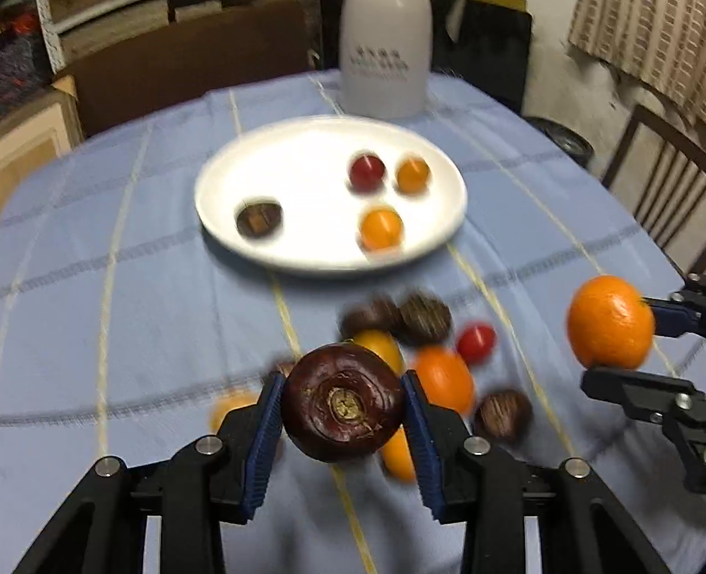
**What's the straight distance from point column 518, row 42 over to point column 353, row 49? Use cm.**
roughly 130.8 centimeters

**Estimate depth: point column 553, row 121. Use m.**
roughly 1.282 meters

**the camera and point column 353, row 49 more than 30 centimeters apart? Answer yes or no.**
yes

